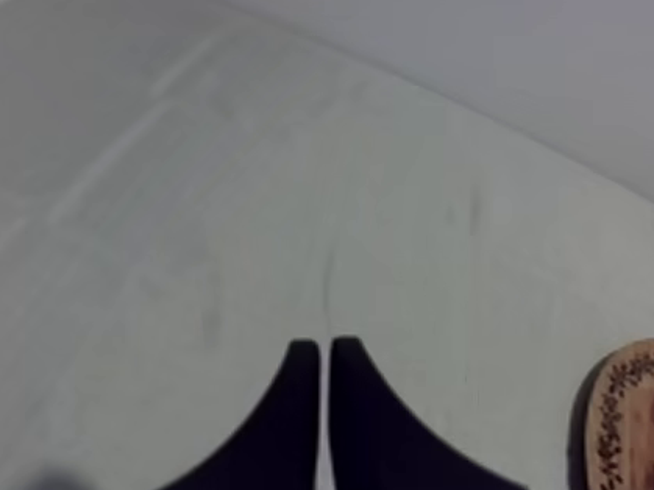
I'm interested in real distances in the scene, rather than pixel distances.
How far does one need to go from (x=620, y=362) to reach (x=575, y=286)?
91 millimetres

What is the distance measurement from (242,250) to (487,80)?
0.391 meters

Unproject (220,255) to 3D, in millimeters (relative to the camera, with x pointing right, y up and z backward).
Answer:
(-69, -7, -391)

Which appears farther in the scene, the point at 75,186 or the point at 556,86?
the point at 556,86

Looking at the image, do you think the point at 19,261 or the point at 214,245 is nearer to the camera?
the point at 19,261

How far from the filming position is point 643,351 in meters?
0.425

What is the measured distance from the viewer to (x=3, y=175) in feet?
1.275

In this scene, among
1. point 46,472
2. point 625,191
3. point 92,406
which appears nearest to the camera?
point 46,472

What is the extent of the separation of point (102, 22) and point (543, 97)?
1.617ft

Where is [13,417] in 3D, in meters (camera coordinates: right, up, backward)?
(-0.159, -0.089, -0.269)

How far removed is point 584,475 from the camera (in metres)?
0.327

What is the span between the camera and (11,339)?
0.302m

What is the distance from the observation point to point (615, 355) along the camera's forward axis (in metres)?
0.410

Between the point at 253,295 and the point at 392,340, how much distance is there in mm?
92

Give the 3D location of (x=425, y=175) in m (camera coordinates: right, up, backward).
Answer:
(0.088, 0.062, -0.532)

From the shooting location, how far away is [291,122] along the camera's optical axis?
1.728 ft

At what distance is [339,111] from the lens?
568 mm

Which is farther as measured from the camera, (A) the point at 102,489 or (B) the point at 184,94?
(B) the point at 184,94

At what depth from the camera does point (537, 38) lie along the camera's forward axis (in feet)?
1.985

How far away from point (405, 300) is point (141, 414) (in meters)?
0.194

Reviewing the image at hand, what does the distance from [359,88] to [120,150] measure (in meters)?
0.277

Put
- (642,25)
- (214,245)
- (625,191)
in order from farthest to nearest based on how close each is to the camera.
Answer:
(625,191)
(642,25)
(214,245)

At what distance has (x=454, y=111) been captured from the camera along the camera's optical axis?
647 millimetres
